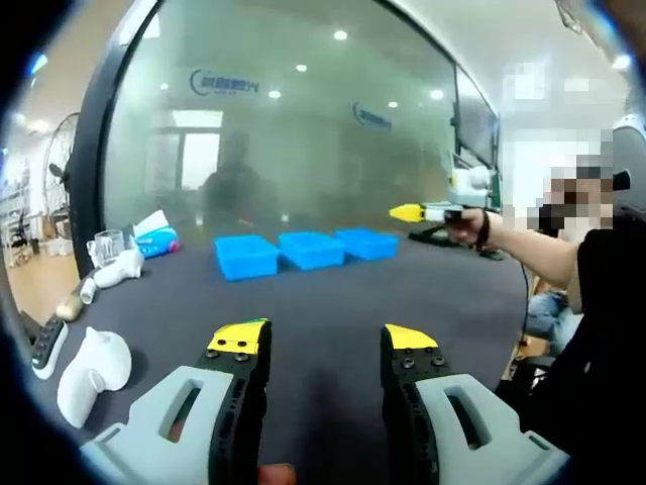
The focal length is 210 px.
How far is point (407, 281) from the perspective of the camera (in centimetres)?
42.9

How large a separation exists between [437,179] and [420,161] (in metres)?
0.22

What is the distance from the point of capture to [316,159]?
744mm

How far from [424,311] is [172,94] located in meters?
0.86

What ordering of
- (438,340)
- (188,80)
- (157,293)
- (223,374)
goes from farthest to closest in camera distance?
(188,80) → (157,293) → (438,340) → (223,374)

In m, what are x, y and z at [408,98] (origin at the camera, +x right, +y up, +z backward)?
(0.426, 0.747, -0.930)

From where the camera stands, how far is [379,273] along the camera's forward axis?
0.47 metres

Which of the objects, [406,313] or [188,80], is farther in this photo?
[188,80]

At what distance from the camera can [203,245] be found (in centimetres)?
59.2

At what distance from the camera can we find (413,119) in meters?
0.98

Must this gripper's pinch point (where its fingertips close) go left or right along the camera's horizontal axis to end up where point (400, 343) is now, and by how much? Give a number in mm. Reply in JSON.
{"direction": "right", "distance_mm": 34}

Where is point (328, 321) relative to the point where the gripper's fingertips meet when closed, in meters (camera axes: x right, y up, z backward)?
(0.001, -0.067, -0.155)

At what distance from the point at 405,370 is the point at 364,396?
129mm

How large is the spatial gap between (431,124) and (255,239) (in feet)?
3.94

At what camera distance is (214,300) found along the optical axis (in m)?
0.29

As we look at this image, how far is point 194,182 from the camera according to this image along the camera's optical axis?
53.9 cm

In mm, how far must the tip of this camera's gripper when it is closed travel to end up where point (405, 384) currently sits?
72

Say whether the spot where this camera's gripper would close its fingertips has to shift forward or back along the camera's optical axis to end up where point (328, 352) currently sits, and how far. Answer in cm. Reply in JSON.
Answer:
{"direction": "forward", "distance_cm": 9.1}

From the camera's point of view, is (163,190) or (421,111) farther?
(421,111)

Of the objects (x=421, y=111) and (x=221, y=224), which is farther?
(x=421, y=111)

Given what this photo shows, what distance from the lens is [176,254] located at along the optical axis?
47.9cm

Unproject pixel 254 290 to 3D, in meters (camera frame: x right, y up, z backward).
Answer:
(-0.131, -0.094, -0.350)

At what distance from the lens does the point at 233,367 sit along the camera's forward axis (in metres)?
0.06

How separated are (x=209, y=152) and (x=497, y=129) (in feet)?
5.07

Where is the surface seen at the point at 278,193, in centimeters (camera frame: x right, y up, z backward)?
(-17.3, 14.4, -69.8)

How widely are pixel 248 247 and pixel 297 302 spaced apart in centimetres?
19.1

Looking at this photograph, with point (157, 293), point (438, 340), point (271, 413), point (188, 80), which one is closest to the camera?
point (271, 413)
